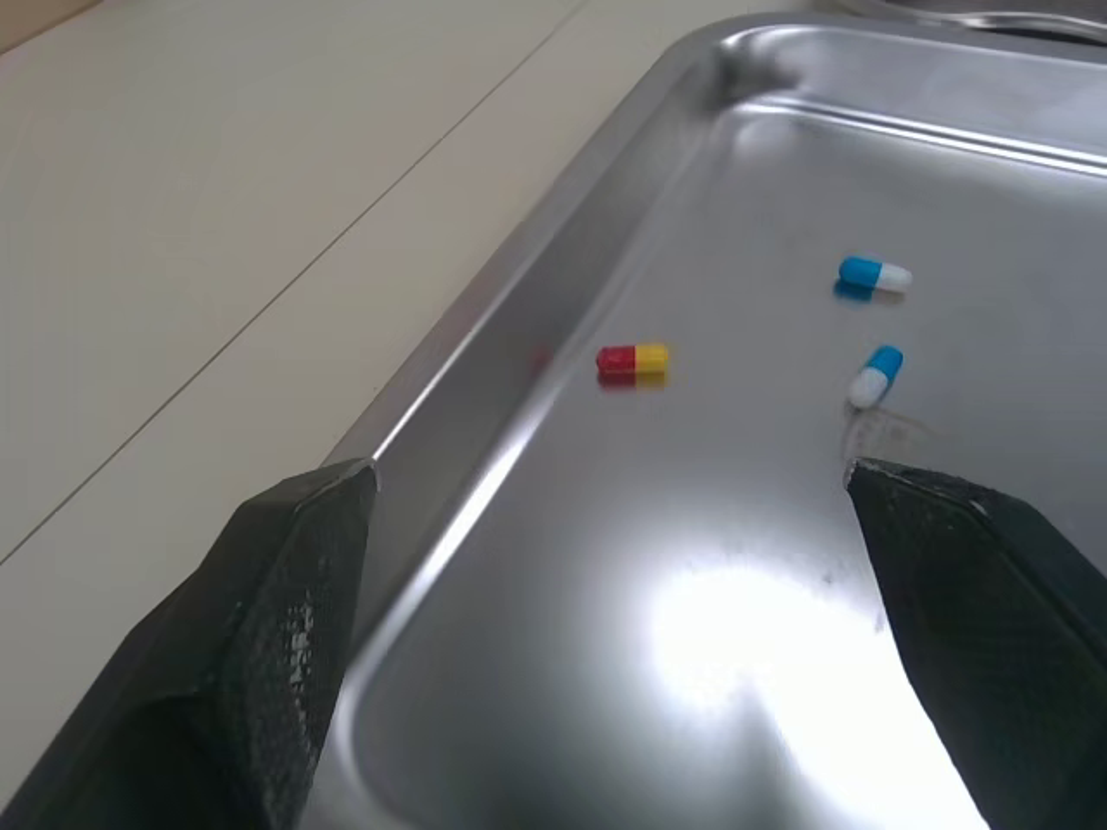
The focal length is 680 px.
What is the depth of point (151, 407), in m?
0.212
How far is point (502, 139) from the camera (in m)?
0.269
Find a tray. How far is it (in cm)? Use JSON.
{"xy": [625, 626], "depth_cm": 15.0}
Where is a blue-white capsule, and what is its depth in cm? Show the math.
Position in the image: (858, 272)
Endpoints: (839, 268), (910, 282)
Size in the image = sqrt((910 - 839)^2 + (282 - 268)^2) = 72 px
Physical size: about 2.1 cm
Distance = focal length * physical size / size in the image = 680 * 2.1 / 72 = 19.8 cm
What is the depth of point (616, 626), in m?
0.150
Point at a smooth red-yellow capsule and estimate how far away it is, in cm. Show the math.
Position in the image: (647, 358)
Endpoints: (597, 359), (668, 359)
Size in the image = 668 - 597 = 71 px
Physical size: about 1.9 cm
Distance = focal length * physical size / size in the image = 680 * 1.9 / 71 = 18.2 cm
